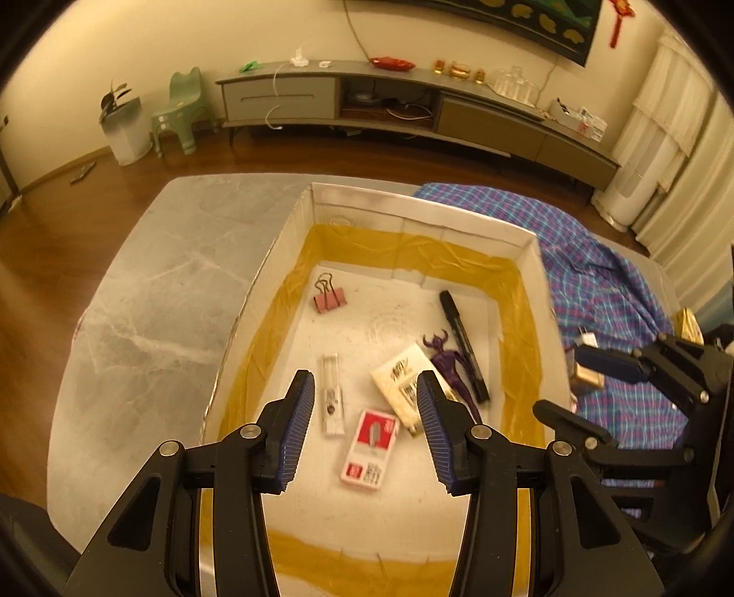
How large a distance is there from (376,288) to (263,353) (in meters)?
0.162

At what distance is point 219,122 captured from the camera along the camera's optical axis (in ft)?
4.637

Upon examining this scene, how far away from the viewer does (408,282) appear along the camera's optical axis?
33.7 cm

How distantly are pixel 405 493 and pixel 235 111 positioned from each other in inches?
65.53

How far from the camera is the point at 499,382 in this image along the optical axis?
0.261m

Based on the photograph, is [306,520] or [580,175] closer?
[306,520]

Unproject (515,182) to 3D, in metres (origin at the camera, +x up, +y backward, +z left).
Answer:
(0.698, -1.335, -0.870)

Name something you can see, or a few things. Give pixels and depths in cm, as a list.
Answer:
- black marker [464, 346]: 28.5 cm
- white box [413, 209]: 24.1 cm
- white packet [404, 381]: 24.5 cm
- grey marble table [152, 294]: 31.0 cm
- pink binder clip [329, 301]: 31.0 cm
- plaid cloth [596, 285]: 36.9 cm

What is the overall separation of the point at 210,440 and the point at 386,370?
164 mm

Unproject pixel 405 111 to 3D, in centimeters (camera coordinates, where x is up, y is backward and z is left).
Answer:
(100.2, -121.1, -22.0)

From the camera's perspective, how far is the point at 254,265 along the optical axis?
0.344 meters

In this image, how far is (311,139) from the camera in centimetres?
140.3

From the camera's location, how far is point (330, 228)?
0.921ft

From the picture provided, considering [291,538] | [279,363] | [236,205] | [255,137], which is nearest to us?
[291,538]

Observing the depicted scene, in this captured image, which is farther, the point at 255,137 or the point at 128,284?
the point at 255,137

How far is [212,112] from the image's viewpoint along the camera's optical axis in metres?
1.335

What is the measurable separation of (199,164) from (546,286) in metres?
1.714

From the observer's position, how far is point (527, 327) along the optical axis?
0.753 ft
